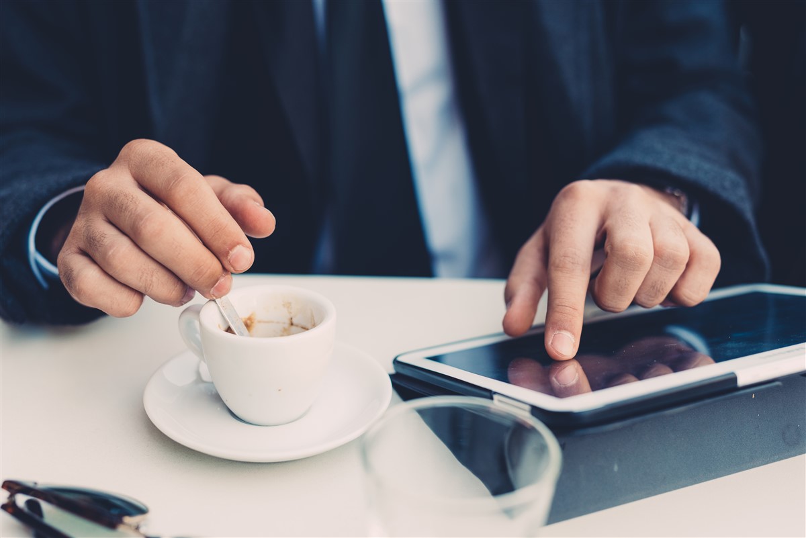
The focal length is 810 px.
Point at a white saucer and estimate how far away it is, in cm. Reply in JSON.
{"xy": [269, 444], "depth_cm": 39.2}
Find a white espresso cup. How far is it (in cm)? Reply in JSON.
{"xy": [269, 350], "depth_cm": 38.9}
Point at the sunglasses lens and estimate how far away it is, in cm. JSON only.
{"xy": [102, 501], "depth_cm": 33.8}
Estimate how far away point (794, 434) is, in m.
0.395
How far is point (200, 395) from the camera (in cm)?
43.8
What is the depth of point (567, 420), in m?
0.347
